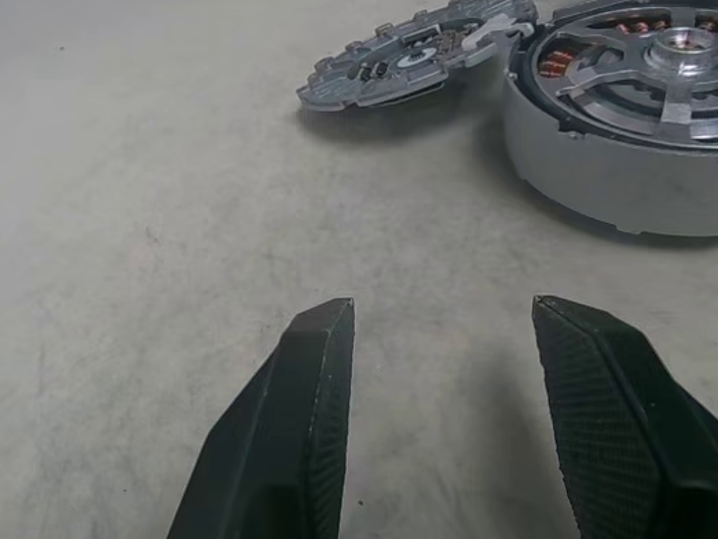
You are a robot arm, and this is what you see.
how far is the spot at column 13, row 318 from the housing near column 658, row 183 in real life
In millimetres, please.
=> 152 millimetres
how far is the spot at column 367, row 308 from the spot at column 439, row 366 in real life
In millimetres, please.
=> 23 millimetres
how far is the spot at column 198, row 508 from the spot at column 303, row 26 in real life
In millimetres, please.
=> 213 millimetres
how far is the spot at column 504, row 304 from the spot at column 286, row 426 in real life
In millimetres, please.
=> 61 millimetres
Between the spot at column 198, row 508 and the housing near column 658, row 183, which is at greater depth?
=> The housing near column 658, row 183
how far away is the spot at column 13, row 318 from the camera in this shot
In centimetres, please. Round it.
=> 14 centimetres
